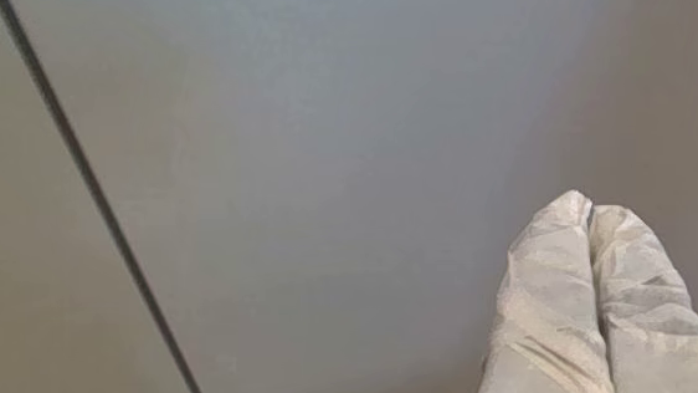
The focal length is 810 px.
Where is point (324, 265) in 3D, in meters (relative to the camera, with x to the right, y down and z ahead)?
(-0.010, 0.033, 0.395)

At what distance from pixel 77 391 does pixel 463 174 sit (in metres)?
0.203

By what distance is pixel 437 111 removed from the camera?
358 mm

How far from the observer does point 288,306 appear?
1.327 ft

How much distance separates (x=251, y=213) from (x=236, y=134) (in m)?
0.040

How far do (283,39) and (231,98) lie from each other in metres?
0.031

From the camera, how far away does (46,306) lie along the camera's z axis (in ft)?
1.193

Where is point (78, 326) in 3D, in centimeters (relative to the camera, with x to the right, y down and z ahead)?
(-11.3, 5.6, 37.5)

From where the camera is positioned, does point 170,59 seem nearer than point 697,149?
Yes

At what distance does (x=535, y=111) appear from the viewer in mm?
372

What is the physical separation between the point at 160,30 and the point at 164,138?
44 millimetres

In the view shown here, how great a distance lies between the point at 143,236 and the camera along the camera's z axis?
35.6cm

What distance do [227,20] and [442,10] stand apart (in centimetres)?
8.2

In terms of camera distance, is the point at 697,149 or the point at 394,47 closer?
the point at 394,47

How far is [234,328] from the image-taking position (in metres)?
0.402

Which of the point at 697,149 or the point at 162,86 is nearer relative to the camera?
the point at 162,86

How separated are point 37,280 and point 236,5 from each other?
139mm

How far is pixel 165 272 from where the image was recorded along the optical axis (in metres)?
0.370

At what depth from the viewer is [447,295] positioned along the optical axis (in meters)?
0.432

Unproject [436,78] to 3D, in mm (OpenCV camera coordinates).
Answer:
(38, -50, 348)

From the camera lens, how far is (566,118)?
15.00 inches
